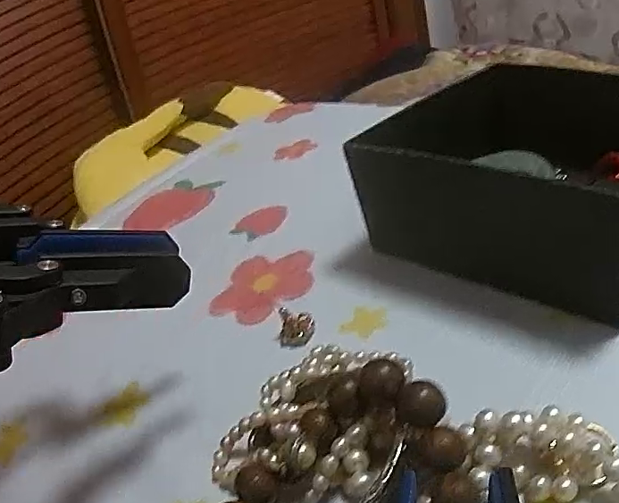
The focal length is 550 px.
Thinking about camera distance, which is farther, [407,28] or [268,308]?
[407,28]

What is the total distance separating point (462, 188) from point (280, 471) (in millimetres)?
117

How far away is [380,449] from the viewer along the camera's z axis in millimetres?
145

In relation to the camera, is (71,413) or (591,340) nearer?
(591,340)

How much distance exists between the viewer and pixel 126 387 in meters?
0.236

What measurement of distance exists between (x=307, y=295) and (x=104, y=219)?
0.248 m

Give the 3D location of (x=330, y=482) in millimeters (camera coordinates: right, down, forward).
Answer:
(4, 66, 149)

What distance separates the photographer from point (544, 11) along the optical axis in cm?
190.6

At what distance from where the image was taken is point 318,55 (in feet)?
4.027

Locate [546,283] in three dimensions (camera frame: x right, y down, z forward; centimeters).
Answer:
(8.6, 1.1, 18.9)

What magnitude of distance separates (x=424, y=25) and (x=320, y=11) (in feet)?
4.015

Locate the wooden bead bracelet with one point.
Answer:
(429, 463)

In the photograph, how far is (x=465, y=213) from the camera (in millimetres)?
202

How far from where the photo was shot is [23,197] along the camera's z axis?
0.865 metres

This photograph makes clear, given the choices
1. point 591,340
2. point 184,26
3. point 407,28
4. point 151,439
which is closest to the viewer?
point 591,340

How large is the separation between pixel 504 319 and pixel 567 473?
0.078 metres

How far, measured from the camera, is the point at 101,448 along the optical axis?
209 millimetres

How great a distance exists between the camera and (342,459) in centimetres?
14.8
